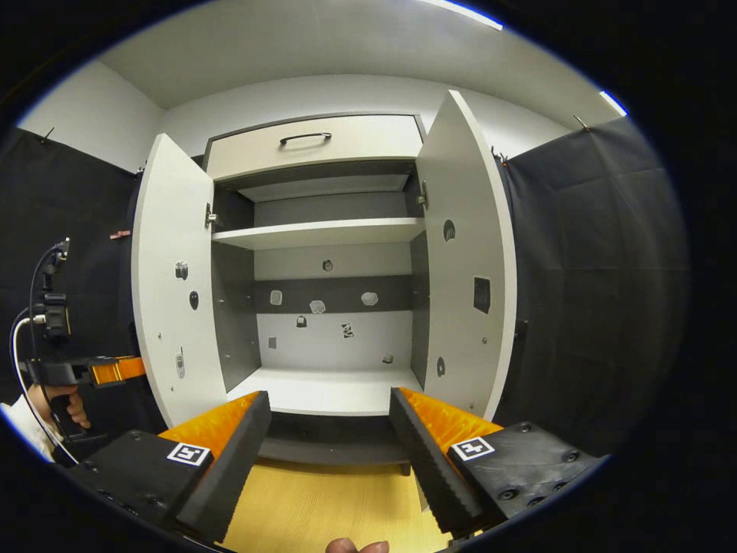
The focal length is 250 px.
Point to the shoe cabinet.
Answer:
[316, 233]

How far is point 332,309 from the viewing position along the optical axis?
0.793 meters

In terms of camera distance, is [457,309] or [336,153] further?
[336,153]

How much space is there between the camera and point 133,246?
219 mm

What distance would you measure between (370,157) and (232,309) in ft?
1.837

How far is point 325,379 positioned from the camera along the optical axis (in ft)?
2.260

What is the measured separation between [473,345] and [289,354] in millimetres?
673

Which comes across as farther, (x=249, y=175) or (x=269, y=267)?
(x=269, y=267)

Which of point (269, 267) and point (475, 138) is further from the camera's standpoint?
point (269, 267)

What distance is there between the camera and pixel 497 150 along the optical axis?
113.5cm

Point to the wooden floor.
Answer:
[325,507]

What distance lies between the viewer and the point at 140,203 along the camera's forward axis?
0.219 m

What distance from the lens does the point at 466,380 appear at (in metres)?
0.283

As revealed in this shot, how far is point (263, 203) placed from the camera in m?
0.763

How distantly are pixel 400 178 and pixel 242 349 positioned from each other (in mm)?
720

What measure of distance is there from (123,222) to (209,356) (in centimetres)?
91.4

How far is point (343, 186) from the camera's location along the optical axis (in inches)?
26.67

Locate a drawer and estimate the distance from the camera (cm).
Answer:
(312, 147), 47.4 cm

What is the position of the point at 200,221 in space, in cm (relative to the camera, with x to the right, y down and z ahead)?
(-33.9, -13.4, 40.8)

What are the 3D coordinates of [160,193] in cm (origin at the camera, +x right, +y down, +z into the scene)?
(-31.4, -15.4, 25.8)
